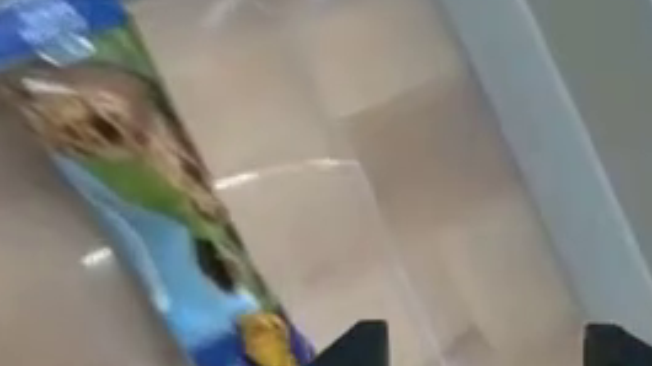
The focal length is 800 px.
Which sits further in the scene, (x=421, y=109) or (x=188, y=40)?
(x=421, y=109)

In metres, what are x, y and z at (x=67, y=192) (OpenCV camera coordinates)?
(-0.062, 0.003, 0.201)

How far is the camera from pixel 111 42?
0.190 meters

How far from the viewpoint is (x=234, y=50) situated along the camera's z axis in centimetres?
22.7

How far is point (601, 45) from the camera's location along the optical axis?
204mm

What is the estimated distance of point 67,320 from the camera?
0.639 feet

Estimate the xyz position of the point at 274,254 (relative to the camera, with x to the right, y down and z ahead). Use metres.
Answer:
(-0.013, 0.019, 0.219)

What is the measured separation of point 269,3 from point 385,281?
0.086 metres

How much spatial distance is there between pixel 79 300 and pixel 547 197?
138 mm

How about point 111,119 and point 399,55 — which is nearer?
point 111,119

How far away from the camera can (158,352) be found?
0.201 m

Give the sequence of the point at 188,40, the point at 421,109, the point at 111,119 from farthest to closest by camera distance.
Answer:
the point at 421,109, the point at 188,40, the point at 111,119

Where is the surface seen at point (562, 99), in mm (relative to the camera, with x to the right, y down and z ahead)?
(68, -24, 223)

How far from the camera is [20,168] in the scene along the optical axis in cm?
19.8

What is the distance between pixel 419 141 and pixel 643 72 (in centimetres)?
7.3

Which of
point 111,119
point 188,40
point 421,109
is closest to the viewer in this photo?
point 111,119

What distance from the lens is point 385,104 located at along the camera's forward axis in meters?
0.243

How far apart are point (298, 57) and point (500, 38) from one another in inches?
2.37

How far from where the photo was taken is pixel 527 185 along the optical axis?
25.2 cm

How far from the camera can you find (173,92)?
218 mm

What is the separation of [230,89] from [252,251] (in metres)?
0.045
